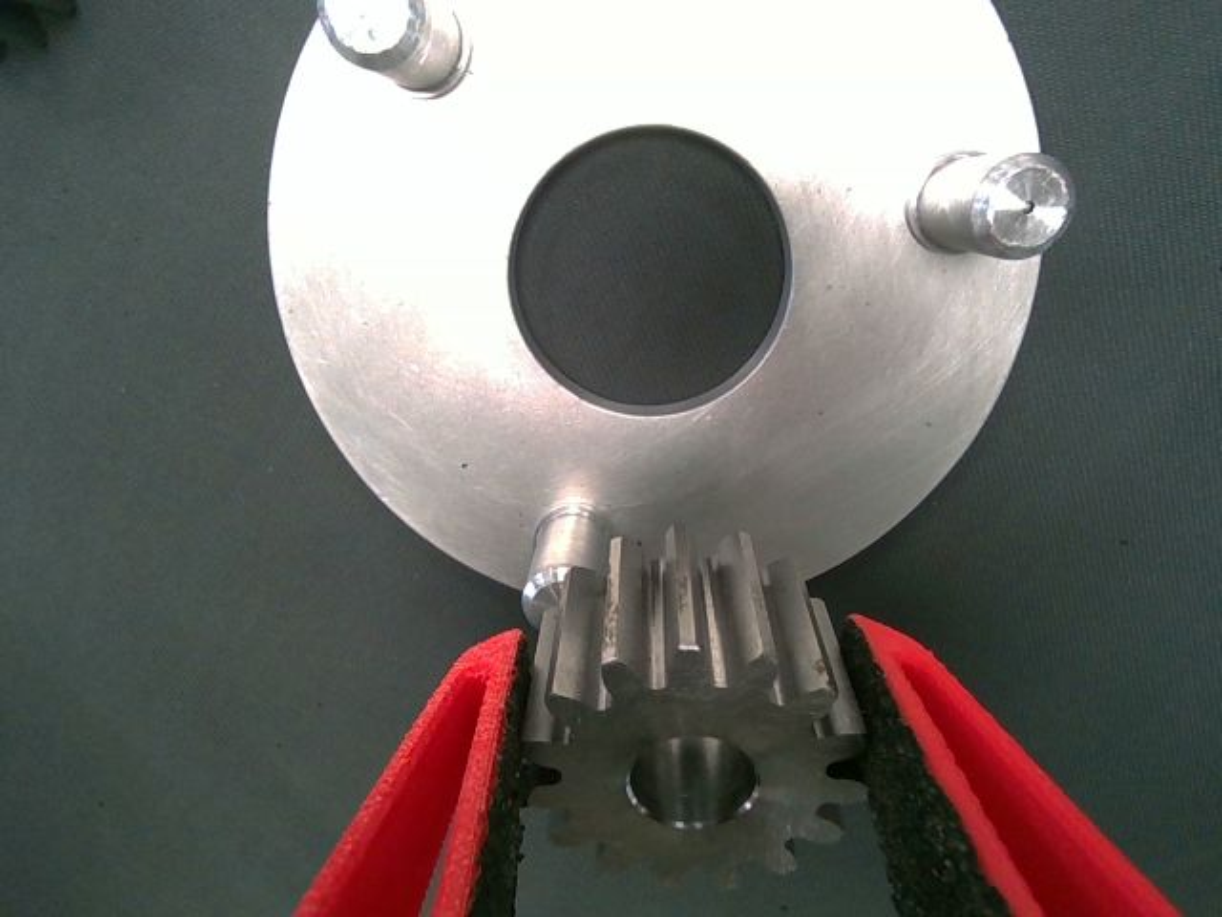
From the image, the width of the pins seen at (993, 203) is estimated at 14 millimetres.
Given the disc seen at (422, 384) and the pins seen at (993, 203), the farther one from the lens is the disc.
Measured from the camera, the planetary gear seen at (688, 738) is 87 millimetres away.
